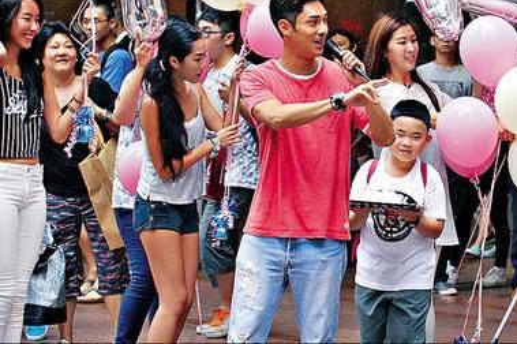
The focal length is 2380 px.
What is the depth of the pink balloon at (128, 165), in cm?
1246.2
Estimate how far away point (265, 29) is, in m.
11.321
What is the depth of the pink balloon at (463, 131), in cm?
1099.0
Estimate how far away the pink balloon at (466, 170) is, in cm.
1140.3
